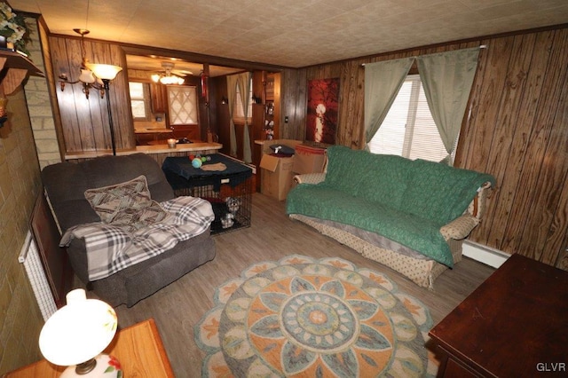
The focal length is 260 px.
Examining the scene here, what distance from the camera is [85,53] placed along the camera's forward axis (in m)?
3.38

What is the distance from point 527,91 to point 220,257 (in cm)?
356

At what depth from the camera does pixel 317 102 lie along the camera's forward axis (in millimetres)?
4758

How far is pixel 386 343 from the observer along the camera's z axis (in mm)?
1858

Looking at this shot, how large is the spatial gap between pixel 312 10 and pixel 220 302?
2.57 meters

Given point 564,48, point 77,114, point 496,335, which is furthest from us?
point 77,114

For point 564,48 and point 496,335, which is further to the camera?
point 564,48

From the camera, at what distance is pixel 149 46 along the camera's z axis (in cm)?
367

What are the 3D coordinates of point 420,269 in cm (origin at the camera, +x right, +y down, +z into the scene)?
(130, 77, 249)

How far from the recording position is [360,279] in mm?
2566

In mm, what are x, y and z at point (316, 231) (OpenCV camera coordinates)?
(449, 584, 3598)

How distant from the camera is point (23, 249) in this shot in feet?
5.00

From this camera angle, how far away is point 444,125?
3.10 meters

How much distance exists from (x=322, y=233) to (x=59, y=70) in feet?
13.0

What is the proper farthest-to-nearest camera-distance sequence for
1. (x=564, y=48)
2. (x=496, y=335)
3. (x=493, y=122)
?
(x=493, y=122) → (x=564, y=48) → (x=496, y=335)

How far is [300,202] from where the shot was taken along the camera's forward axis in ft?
11.8

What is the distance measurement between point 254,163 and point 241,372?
16.0 ft

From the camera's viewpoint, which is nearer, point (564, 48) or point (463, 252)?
point (564, 48)

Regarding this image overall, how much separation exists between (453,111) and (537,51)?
2.66 feet

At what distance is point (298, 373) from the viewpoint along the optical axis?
163 centimetres

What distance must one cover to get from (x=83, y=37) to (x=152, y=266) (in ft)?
10.3

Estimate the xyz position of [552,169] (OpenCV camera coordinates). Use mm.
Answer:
(2567, -182, 2484)
